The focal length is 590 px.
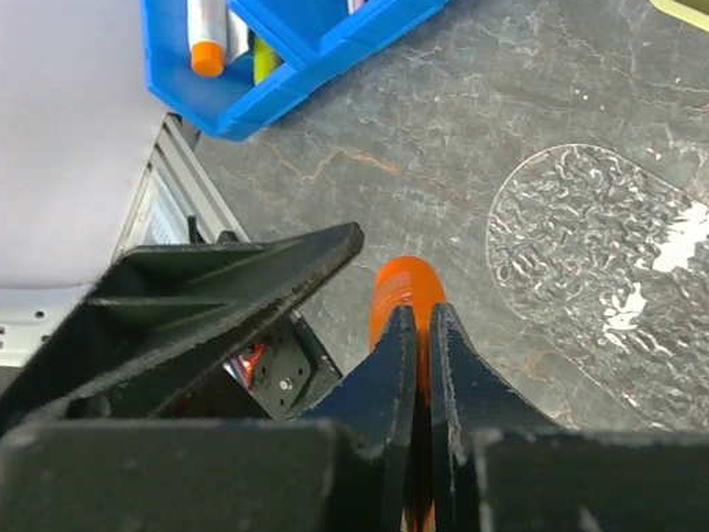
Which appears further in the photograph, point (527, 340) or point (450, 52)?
point (450, 52)

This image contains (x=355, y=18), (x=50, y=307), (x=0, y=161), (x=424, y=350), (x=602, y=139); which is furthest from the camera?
(x=0, y=161)

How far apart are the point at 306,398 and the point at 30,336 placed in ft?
0.704

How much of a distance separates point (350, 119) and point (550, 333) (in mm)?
254

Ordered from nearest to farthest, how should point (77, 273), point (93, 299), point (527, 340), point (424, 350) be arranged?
1. point (424, 350)
2. point (93, 299)
3. point (527, 340)
4. point (77, 273)

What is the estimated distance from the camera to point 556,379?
35.7 cm

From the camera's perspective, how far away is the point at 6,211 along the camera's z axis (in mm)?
746

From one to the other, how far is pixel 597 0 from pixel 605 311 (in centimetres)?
18.9

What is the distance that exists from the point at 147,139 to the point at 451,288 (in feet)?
1.667

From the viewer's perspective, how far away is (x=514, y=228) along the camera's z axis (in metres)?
0.380

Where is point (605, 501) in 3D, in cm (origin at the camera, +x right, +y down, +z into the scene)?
(1.3, 1.2, 3.0)

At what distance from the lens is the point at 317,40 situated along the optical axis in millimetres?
456

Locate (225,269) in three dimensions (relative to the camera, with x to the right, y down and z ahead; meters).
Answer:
(-0.039, 0.001, 0.189)

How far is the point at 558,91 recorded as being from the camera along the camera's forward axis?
1.175 feet

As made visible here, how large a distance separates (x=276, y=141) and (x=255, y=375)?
0.224 metres

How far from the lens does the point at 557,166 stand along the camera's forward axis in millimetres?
357

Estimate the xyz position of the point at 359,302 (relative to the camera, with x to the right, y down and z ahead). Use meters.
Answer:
(0.006, 0.030, 0.493)

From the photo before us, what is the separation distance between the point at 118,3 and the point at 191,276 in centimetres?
56.6

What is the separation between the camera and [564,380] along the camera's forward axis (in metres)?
0.352

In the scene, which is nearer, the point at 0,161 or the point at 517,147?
the point at 517,147

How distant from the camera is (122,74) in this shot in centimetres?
70.0

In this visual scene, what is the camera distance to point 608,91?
333mm

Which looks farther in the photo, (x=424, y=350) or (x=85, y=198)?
(x=85, y=198)
